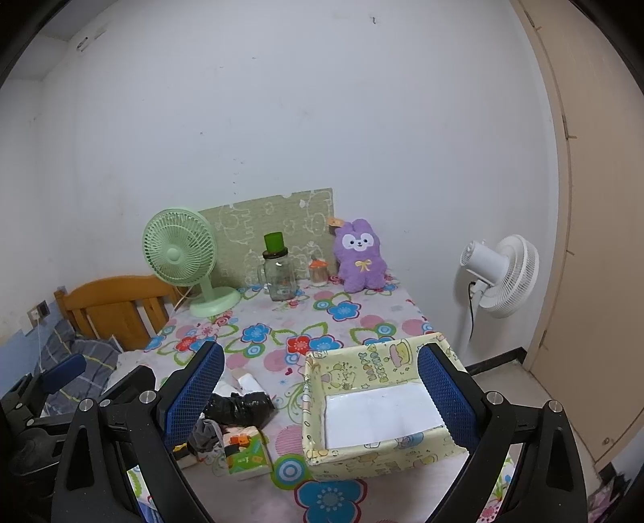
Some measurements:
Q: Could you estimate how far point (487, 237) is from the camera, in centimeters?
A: 79.2cm
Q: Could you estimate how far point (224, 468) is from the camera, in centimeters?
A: 24.3cm
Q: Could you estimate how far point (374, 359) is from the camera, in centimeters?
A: 32.2cm
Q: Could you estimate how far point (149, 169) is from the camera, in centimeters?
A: 64.9cm
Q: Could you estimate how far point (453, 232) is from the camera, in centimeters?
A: 78.4cm
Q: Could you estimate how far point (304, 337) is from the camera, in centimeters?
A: 52.2cm
